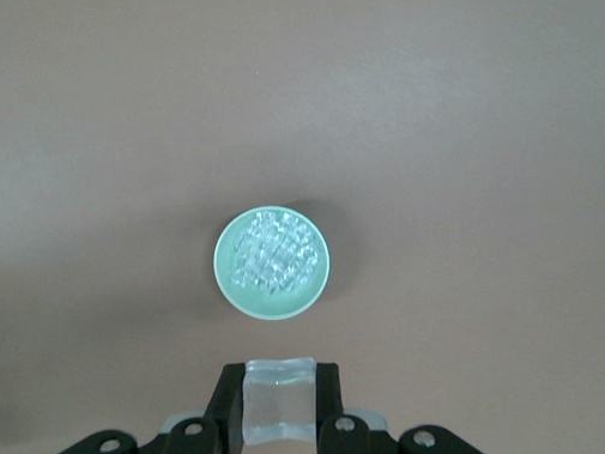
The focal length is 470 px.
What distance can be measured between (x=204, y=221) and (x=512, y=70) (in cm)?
42.0

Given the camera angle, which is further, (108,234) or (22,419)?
(22,419)

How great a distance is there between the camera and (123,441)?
111 millimetres

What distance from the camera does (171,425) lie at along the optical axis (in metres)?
0.13

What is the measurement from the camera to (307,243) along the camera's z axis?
0.56 meters

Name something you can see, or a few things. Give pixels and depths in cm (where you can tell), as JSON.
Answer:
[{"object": "pale green bowl", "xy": [222, 262], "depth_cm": 55.4}, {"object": "clear ice cube", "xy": [277, 404]}]

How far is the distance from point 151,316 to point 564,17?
0.63 meters

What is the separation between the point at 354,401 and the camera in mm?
622

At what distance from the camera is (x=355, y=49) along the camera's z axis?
0.55 m

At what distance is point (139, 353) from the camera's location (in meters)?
0.62

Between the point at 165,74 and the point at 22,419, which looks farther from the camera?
the point at 22,419

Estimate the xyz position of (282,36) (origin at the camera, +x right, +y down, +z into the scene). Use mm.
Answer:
(-24, -228, 550)

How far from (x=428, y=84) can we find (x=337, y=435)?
1.690ft

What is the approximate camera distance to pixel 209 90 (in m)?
0.56

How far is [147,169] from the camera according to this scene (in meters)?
0.58

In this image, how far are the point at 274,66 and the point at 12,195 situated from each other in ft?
1.21

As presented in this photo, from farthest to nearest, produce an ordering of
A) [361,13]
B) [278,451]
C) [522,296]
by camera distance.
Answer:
1. [278,451]
2. [522,296]
3. [361,13]

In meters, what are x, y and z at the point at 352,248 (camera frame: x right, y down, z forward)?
(0.064, 0.027, 0.588)
